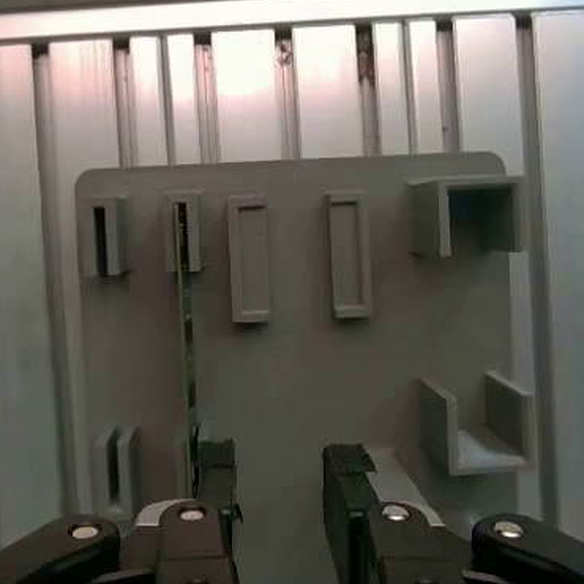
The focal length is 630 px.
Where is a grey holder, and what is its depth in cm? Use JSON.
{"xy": [497, 445], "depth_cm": 27.8}
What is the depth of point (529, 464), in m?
0.264
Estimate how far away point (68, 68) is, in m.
0.305
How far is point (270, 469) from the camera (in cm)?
30.0
